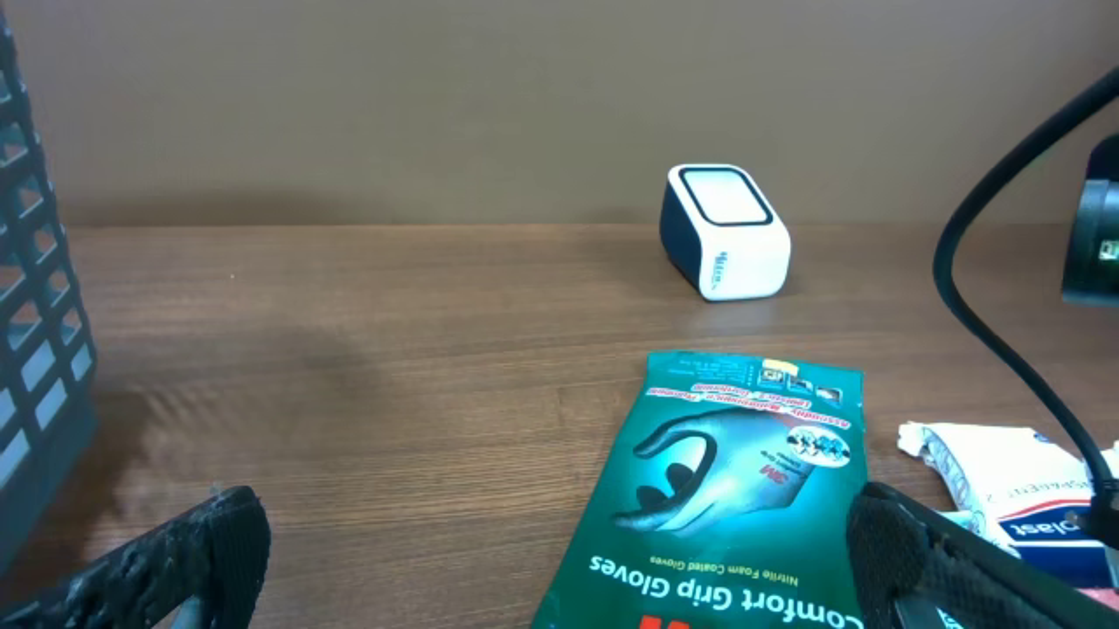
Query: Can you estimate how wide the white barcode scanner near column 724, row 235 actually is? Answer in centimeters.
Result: Just about 12.0 cm.
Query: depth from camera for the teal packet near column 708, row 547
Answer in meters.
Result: Its depth is about 0.264 m.
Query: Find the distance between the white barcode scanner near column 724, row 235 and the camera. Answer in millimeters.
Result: It's roughly 486 mm from the lens.
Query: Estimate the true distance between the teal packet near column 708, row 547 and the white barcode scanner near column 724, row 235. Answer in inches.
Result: Roughly 11.5 in.
